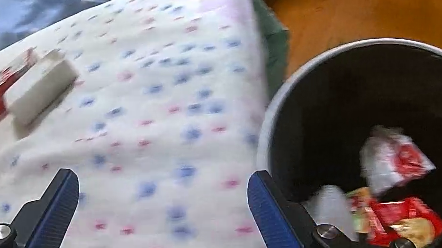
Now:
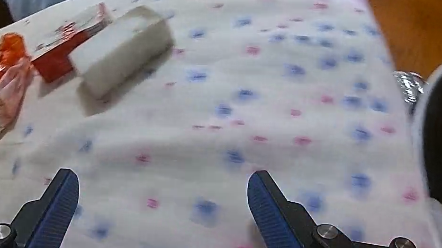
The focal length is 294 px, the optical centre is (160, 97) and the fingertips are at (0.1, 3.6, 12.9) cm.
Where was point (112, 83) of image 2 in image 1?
[33, 114]
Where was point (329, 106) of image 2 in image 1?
[174, 114]
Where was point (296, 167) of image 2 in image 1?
[140, 164]
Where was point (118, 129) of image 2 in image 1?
[33, 147]
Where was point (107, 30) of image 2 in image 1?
[28, 72]
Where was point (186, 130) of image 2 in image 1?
[72, 143]
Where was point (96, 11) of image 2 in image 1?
[25, 56]
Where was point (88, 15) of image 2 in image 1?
[20, 59]
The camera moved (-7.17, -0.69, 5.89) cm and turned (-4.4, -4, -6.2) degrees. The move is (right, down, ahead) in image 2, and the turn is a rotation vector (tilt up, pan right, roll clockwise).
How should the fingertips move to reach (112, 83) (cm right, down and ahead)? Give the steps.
Match in image 1: (33, 114)
Lens distortion: too large to triangulate
Depth ≈ 22.4 cm
Right of the camera = (x - centre x) × depth / focal length = (112 - 160) × 22.4 / 294 = -3.7 cm
Down from the camera = (y - centre y) × depth / focal length = (83 - 97) × 22.4 / 294 = -1.1 cm
Offset = (right, down, depth) - fingertips = (-3.7, -1.1, 22.4) - (0.1, 3.6, 12.9) = (-3.8, -4.7, 9.5) cm
Between the fingers? no
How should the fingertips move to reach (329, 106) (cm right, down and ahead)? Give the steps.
Match in image 1: (174, 114)
Lens distortion: too large to triangulate
Depth ≈ 14.4 cm
Right of the camera ≈ 9.4 cm
Down from the camera ≈ 0.5 cm
Offset = (right, down, depth) - fingertips = (9.4, 0.5, 14.4) - (0.1, 3.6, 12.9) = (9.3, -3.1, 1.5) cm
Between the fingers? no
